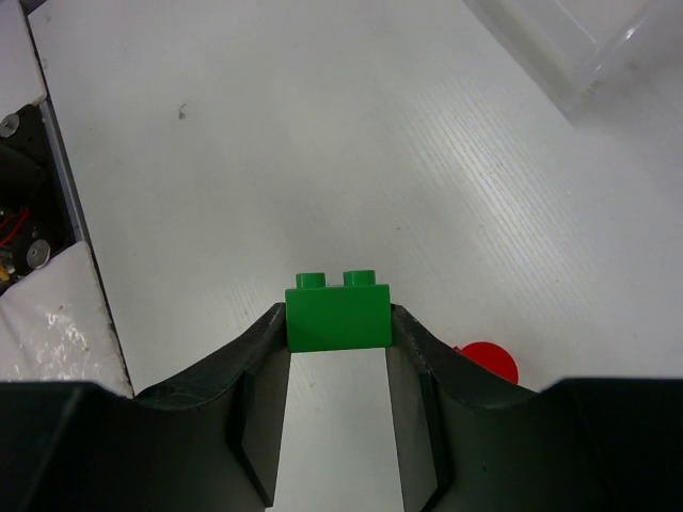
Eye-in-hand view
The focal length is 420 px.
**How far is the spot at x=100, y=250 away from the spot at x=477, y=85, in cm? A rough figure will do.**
About 37 cm

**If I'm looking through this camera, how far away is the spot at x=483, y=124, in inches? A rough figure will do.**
About 13 in

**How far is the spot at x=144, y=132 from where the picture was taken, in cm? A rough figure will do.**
About 42 cm

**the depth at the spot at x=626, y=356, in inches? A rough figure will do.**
About 10 in

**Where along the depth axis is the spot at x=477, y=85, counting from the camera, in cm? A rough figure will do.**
About 33 cm

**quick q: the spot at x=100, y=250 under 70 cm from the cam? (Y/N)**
Y

